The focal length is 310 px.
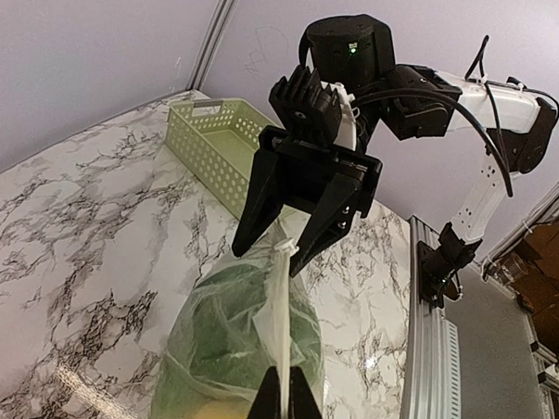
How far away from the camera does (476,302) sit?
2.188ft

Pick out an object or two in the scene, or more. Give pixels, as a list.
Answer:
- basket [216, 141]
- zip strip [280, 322]

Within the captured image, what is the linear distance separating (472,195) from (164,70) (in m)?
0.725

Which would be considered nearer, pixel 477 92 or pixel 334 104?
pixel 334 104

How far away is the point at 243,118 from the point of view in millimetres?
693

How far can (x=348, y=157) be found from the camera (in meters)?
0.231

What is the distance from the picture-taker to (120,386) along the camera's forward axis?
258mm

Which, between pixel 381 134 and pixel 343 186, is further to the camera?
pixel 381 134

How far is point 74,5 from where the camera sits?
33.3 centimetres

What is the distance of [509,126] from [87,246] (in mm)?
576

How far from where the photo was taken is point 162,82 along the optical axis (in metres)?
0.697

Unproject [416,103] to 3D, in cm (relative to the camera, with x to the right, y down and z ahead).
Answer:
(12.9, -10.0, 26.4)

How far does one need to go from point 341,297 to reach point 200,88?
0.696m

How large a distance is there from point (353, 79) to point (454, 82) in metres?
0.150

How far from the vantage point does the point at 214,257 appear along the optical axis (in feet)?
1.444

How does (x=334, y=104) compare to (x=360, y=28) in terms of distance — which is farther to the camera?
(x=360, y=28)

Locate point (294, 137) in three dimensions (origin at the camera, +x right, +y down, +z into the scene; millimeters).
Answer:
(11, -55, 236)

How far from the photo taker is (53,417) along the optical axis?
0.653ft
